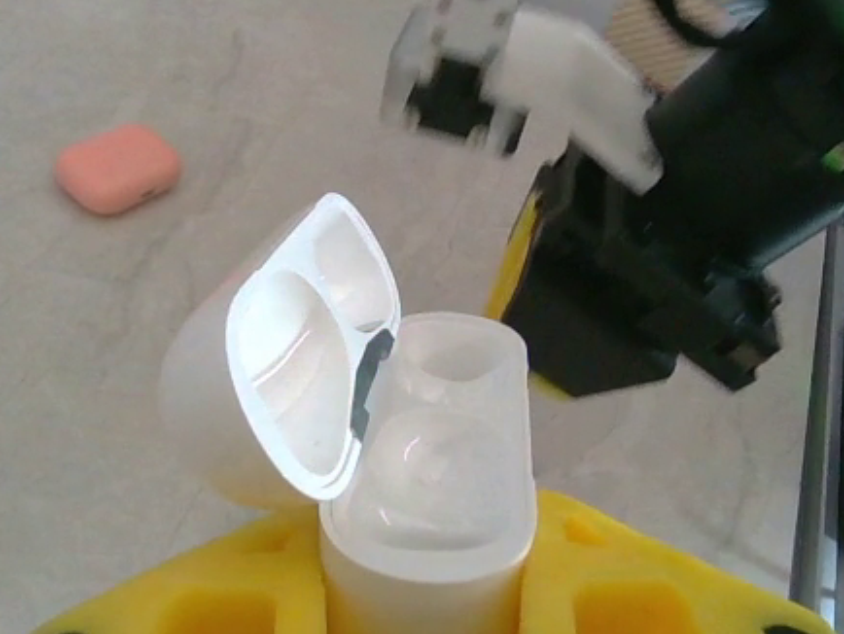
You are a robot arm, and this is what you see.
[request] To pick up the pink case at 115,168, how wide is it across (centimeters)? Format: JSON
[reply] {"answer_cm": 6.1}
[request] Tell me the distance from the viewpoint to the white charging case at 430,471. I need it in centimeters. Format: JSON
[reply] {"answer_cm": 8.0}
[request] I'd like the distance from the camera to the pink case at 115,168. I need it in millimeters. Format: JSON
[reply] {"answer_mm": 389}
